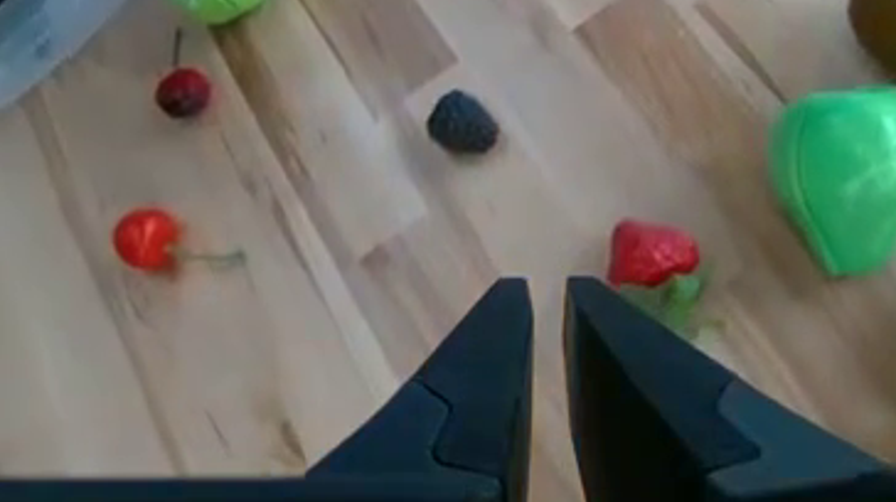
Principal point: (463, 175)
Operator: Could you estimate how far the dark berry is from the gripper's fingertips in each direction? Please give signed x, y, z in inches, where the axes are x right, y down, z forward.
Robot: (-0.6, -1.5, 7.8)
